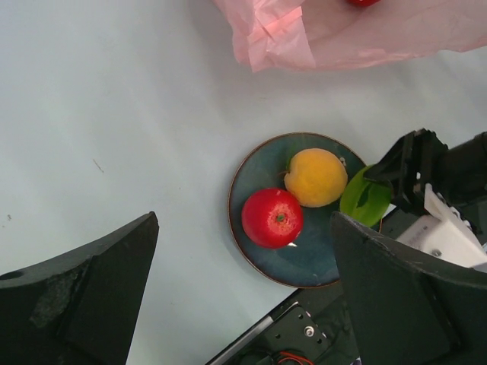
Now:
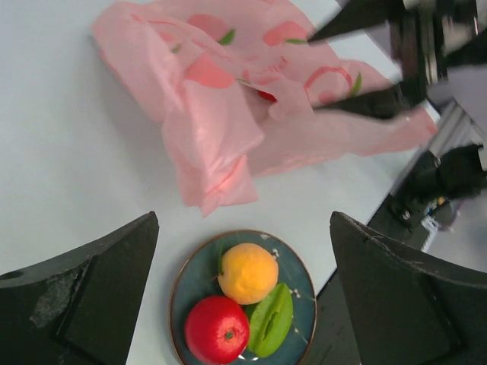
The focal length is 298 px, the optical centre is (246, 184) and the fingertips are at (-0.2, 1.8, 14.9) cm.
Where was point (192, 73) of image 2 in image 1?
out of view
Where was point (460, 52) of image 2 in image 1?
out of view
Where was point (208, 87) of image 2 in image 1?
out of view
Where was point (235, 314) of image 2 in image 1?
[289, 202]
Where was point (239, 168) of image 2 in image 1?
[291, 17]
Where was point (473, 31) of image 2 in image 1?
out of view
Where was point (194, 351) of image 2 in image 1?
[247, 231]
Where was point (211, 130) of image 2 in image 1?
out of view
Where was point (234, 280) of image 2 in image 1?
[299, 179]
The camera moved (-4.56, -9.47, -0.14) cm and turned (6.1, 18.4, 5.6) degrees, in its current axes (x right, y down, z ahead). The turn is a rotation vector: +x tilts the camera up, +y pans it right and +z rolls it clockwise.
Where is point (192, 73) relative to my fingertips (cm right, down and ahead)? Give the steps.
Same point in image 1: out of view, so can't triangulate
Depth by eye ≈ 26.2 cm
Right of the camera = (x - centre x) × depth / focal length = (192 - 246) × 26.2 / 298 = -4.7 cm
Down from the camera = (y - centre y) × depth / focal length = (73 - 184) × 26.2 / 298 = -9.8 cm
From the fingertips = (right, down, depth) - fingertips = (-4.7, -9.8, 26.2) - (-0.2, 1.8, 14.9) = (-4.5, -11.6, 11.3) cm
Between the fingers? no
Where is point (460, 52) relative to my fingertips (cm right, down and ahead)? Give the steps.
Same point in image 1: out of view, so can't triangulate
Depth by eye ≈ 22.3 cm
Right of the camera ≈ 16.3 cm
Down from the camera ≈ -10.1 cm
From the fingertips = (right, down, depth) - fingertips = (16.3, -10.1, 22.3) - (-0.2, 1.8, 14.9) = (16.5, -11.9, 7.4) cm
Between the fingers? no
